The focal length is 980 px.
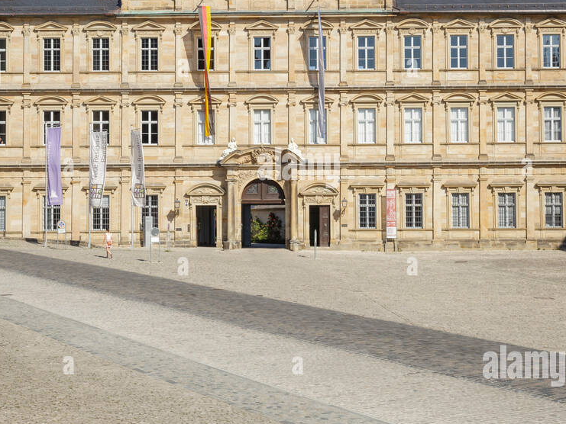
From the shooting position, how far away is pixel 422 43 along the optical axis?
5421cm

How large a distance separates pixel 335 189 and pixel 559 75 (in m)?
14.1

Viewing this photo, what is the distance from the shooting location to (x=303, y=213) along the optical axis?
54.2 meters

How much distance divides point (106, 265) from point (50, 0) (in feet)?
75.2

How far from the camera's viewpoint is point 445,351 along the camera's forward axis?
17.7m

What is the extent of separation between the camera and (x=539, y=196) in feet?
178

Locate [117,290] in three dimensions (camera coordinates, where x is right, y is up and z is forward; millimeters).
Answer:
(-4758, -2269, 28101)

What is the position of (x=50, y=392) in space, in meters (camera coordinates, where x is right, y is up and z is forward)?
(-3.14, -2.45, 13.28)

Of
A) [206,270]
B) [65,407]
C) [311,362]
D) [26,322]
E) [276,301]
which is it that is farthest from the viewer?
[206,270]

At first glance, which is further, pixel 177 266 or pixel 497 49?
pixel 497 49

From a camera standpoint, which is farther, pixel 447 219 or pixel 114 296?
pixel 447 219

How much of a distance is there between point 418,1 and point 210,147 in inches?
566

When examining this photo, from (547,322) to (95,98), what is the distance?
123 feet

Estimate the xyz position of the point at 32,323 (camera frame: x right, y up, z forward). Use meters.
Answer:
(-5.19, -2.32, 20.33)

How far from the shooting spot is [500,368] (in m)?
15.8

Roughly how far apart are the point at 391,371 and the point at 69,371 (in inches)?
199

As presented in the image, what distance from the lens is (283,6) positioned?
54128mm

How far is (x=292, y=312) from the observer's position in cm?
2385

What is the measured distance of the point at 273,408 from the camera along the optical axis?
12.6 m

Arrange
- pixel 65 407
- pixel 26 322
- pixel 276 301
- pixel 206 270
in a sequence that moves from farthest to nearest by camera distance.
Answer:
pixel 206 270 > pixel 276 301 > pixel 26 322 > pixel 65 407

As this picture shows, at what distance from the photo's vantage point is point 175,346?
17962mm

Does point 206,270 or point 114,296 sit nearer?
point 114,296

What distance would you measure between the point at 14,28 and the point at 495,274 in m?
32.0
